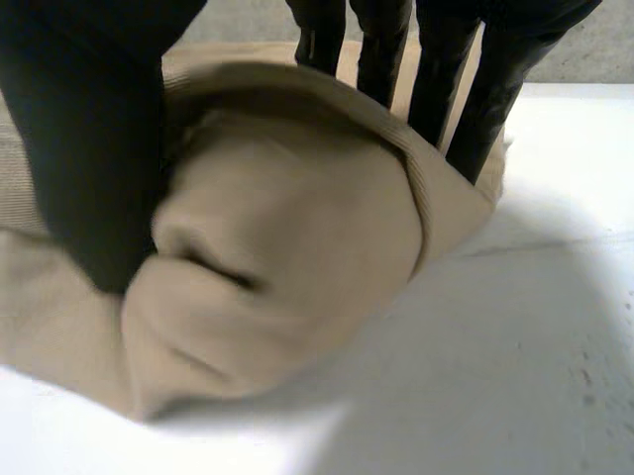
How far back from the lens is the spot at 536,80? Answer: In camera coordinates, the spot at 536,80 has a depth of 529 millimetres.
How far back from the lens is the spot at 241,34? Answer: In camera coordinates, the spot at 241,34 has a depth of 764 millimetres.
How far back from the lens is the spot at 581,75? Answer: In camera coordinates, the spot at 581,75 has a depth of 502 millimetres.
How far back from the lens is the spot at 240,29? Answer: In camera coordinates, the spot at 240,29 has a depth of 760 millimetres.
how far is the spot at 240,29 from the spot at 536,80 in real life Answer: The distance from the spot at 536,80 to the spot at 240,29 is 540 millimetres.
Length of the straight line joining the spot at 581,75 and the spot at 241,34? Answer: A string stretched from the spot at 581,75 to the spot at 241,34 would measure 587 millimetres.
